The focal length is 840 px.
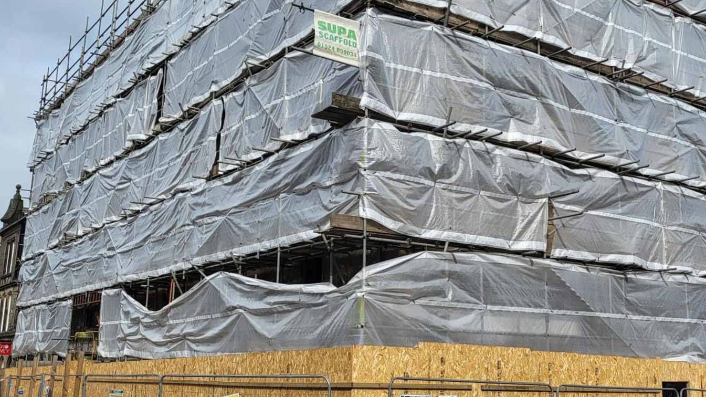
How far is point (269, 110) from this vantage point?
60.1ft

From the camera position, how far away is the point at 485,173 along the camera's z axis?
1641cm

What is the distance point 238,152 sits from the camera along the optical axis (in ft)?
63.0

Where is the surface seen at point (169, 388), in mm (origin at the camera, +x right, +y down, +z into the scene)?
(-3778, 3905, 17762)

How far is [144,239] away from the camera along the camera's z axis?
23057 mm

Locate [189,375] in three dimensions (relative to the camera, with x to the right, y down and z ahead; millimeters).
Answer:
(-2951, 3185, 15535)

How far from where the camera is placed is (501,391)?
13692mm

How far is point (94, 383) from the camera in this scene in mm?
21769

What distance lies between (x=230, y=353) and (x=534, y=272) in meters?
6.42

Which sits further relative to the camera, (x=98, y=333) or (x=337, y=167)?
(x=98, y=333)

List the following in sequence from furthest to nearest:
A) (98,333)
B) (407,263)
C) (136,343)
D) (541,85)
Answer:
(98,333) → (136,343) → (541,85) → (407,263)

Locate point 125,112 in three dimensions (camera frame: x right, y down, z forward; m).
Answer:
(-7.20, -2.75, 27.00)

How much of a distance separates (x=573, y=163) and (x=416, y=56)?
4507 mm

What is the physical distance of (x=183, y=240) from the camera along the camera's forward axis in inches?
821

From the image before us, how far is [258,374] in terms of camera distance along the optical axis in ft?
47.3

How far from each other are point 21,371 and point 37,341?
2.95m

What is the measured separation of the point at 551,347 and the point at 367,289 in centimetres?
428

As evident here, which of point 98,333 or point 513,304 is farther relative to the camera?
point 98,333

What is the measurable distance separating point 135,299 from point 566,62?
13.9 metres

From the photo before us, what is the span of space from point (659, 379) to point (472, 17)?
314 inches

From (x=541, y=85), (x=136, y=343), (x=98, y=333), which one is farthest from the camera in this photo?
(x=98, y=333)

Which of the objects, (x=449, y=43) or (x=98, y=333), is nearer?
(x=449, y=43)

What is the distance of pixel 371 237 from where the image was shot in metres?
15.1
